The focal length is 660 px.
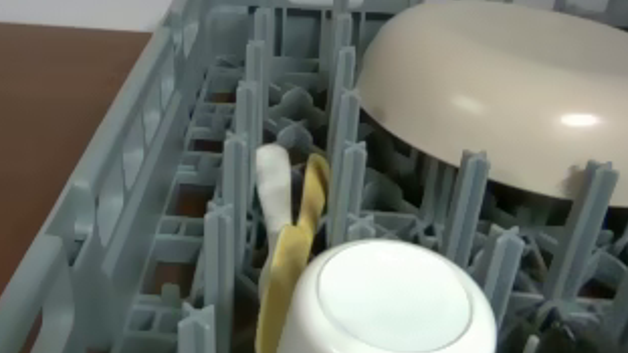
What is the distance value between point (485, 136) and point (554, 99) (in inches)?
1.37

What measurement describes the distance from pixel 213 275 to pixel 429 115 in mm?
132

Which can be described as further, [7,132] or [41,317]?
[7,132]

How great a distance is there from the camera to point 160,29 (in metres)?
0.357

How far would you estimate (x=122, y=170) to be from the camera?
283mm

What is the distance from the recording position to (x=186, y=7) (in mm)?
404

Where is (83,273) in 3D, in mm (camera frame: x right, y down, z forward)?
(-87, 37, 244)

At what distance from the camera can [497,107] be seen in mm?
320

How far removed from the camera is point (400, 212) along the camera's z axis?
396 millimetres

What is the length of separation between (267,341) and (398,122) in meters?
0.134

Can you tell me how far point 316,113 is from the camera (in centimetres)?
46.7

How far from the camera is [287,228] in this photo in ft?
1.016

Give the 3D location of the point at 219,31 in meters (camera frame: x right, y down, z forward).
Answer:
(-0.076, -0.117, 0.513)

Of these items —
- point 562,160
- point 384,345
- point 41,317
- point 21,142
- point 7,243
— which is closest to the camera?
point 384,345

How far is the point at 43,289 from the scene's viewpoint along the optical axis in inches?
8.07

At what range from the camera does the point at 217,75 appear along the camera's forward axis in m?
0.504

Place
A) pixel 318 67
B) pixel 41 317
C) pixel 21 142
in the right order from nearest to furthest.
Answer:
pixel 41 317, pixel 21 142, pixel 318 67

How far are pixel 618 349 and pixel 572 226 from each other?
0.245 m

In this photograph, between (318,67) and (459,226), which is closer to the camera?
(459,226)

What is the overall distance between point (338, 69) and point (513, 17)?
0.115m

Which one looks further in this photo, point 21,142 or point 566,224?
point 21,142

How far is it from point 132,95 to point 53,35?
35.8cm

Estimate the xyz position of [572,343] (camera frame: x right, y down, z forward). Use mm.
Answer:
(34, 22, 94)
